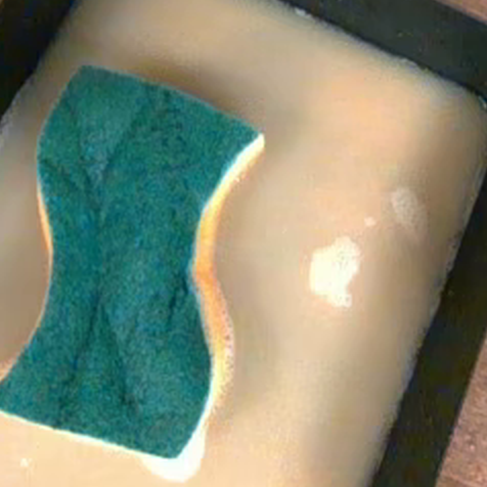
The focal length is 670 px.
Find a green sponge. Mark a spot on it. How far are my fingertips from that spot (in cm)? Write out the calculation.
Where the fingertips would meet: at (259, 441), depth ≈ 9.5 cm
Green sponge: at (109, 377), depth ≈ 20.2 cm
Ahead = object depth - fingertip depth = 20.2 - 9.5 = 10.7 cm
Right of the fingertips ≈ -4.7 cm
Down from the fingertips ≈ 1.8 cm
Straight-line distance = √(ahead² + right² + down²) = √(10.7² + (-4.7)² + 1.8²) = 11.8 cm
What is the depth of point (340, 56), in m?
0.270
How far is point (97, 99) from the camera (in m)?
0.222
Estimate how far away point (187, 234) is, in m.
0.215
